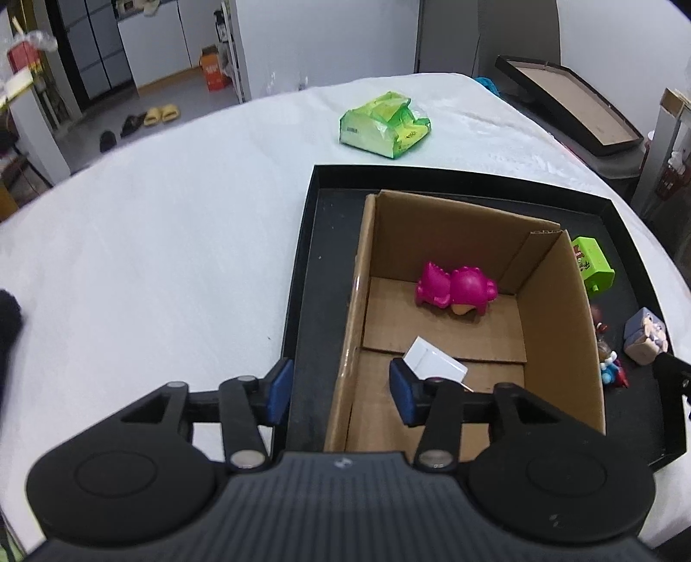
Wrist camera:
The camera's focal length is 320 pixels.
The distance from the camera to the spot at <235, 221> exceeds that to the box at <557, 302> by 15.3 cm.
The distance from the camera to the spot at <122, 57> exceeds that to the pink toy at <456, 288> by 149.5 cm.
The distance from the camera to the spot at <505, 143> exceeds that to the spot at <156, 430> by 38.7 cm.
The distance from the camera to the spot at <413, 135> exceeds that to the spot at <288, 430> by 21.0 cm.
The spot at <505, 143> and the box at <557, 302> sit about 37.4 cm from each other.
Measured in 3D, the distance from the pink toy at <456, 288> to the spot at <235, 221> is 25.3 cm.
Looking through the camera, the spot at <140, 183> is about 41.4 cm away.
